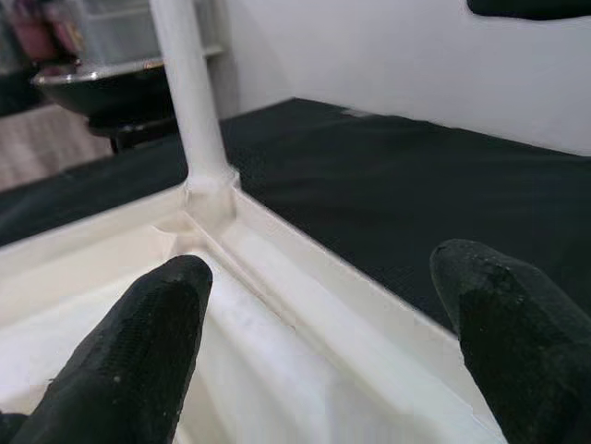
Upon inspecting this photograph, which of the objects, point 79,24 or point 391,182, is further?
point 79,24

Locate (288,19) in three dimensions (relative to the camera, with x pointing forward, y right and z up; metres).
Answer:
(0.799, -0.025, 0.428)

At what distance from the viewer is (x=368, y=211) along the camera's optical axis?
36.5 cm

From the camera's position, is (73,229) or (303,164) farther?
(303,164)

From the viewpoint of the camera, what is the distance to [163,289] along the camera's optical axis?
0.078 m

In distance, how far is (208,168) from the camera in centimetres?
37.6

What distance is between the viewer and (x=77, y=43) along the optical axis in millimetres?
904

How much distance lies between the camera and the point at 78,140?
113.0 centimetres

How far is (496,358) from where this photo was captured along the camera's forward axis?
0.074 meters

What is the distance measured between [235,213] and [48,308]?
0.549 feet

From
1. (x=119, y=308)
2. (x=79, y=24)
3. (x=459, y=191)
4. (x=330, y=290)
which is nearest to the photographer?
(x=119, y=308)

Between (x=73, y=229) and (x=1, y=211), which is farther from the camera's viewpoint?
(x=1, y=211)

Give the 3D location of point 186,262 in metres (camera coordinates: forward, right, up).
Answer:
(0.092, -0.028, -0.010)

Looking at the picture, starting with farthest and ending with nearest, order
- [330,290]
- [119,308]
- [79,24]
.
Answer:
[79,24] > [330,290] > [119,308]

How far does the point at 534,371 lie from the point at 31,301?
329 mm

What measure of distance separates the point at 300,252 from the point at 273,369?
0.104 m

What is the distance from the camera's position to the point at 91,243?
315mm

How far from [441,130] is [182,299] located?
19.90 inches

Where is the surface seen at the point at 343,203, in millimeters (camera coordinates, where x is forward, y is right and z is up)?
(382, 43, 19)

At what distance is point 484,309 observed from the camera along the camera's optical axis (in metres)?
0.077

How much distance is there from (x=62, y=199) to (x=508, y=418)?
505 millimetres

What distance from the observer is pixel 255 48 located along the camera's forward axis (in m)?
0.928

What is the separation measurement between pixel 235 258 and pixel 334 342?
117 mm
